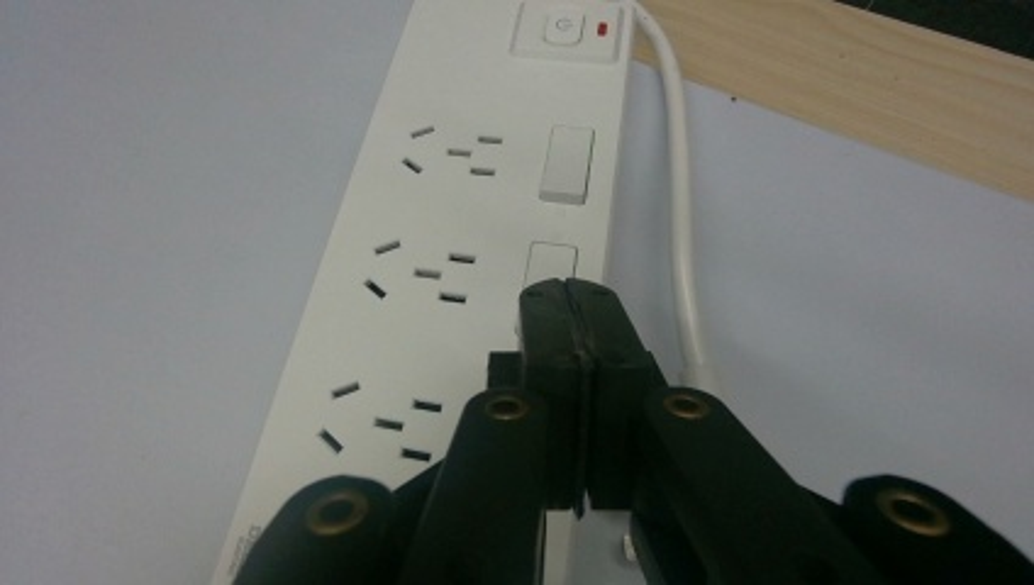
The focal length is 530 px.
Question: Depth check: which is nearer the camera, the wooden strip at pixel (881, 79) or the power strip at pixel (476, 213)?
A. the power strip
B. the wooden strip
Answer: A

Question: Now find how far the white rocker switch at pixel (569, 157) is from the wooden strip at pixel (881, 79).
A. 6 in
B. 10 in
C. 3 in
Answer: A

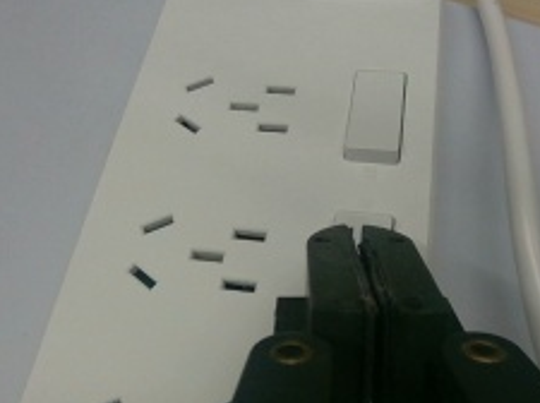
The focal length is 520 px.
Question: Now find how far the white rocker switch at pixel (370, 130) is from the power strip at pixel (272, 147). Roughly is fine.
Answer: 1 in.

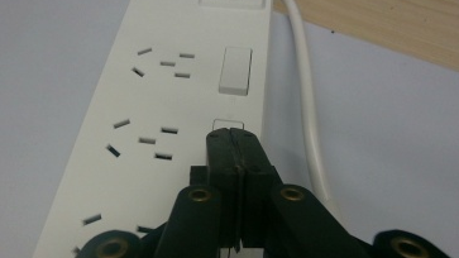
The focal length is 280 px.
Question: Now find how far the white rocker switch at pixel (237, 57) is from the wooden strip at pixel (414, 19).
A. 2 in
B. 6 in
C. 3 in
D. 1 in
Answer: B

